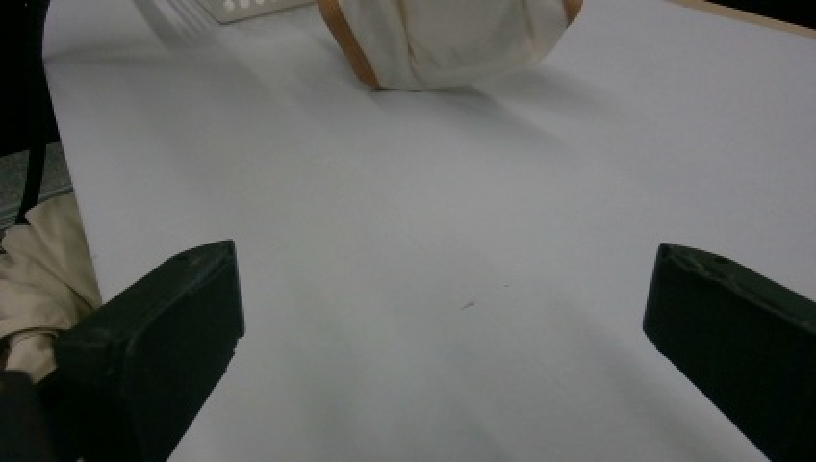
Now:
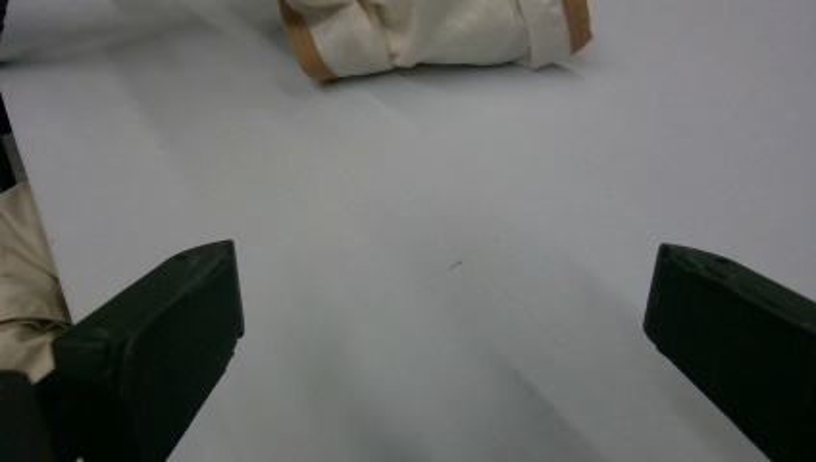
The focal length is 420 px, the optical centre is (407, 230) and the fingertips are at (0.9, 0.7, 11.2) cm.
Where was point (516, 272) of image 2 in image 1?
[523, 316]
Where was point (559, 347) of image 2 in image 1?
[559, 387]
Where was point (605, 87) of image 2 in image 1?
[608, 137]
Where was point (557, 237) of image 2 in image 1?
[562, 286]
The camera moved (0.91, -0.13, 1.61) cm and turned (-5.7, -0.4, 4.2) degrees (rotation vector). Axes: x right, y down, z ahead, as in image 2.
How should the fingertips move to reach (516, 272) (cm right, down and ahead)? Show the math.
Same point in image 1: (523, 316)
Lens distortion: small
Without the rotation = (523, 316) rotated by (5.7, 0.4, -4.2) degrees = (529, 265)
Parallax in x = 529 − 516 = 13 px
Pixels from centre = 529 − 407 = 122 px
Depth = (focal length × move right − pixels from centre × move ahead) / parallax = (420 × 0.91 − 122 × 1.61) / 13 = (382.2 − 196.42) / 13 = 185.78 / 13 = 14.3 cm
Right of the camera = (x − centre x) × depth / focal length = (516 − 407) × 14.3 / 420 = 3.7 cm
Down from the camera = (y − centre y) × depth / focal length = (272 − 230) × 14.3 / 420 = 1.4 cm
From the fingertips = (right, down, depth) − fingertips = (3.7, 1.4, 14.3) − (0.9, 0.7, 11.2) = (2.8, 0.7, 3.1) cm
Between the fingers? no
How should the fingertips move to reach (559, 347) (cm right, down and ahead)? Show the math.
Same point in image 1: (559, 387)
Lens distortion: small
Without the rotation = (559, 387) rotated by (5.7, 0.4, -4.2) degrees = (567, 330)
Parallax in y = 330 − 347 = -17 px
Pixels from centre = 330 − 230 = 100 px
Depth = (focal length × move down − pixels from centre × move ahead) / parallax = (420 × (-0.13) − 100 × 1.61) / (-17) = (-54.6 − 161) / (-17) = -215.6 / (-17) = 12.7 cm
Right of the camera = (x − centre x) × depth / focal length = (559 − 407) × 12.7 / 420 = 4.6 cm
Down from the camera = (y − centre y) × depth / focal length = (347 − 230) × 12.7 / 420 = 3.5 cm
From the fingertips = (right, down, depth) − fingertips = (4.6, 3.5, 12.7) − (0.9, 0.7, 11.2) = (3.7, 2.8, 1.5) cm
Between the fingers? no
